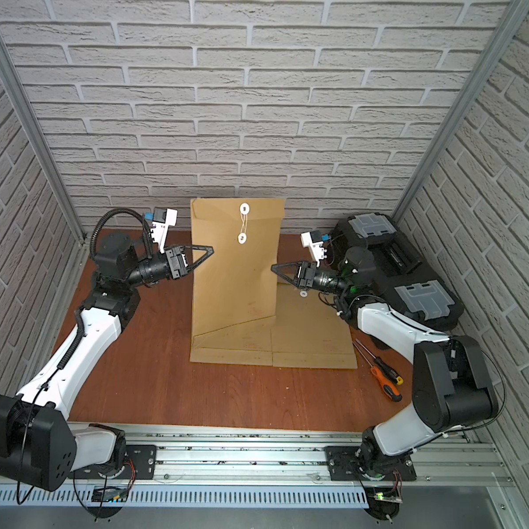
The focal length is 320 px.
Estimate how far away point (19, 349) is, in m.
0.904
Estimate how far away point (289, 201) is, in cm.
115.5
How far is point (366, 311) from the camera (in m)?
0.647
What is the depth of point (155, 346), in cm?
95.4
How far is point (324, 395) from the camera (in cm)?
86.2
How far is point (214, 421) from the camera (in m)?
0.822
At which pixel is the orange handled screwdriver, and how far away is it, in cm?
(394, 395), 84.1 cm
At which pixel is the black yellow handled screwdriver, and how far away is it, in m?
(378, 360), 0.910 m
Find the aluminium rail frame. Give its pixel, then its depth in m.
(186, 476), 0.742 m
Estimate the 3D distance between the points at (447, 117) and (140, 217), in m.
0.909
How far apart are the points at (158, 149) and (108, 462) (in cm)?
84.1
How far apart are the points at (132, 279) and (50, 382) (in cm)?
23.3
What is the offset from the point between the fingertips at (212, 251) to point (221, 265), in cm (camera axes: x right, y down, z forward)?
2.0, 2.8, 0.5
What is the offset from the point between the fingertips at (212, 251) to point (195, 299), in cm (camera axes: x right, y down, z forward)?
-3.6, 10.1, 1.3
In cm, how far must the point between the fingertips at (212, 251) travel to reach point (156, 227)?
12.6
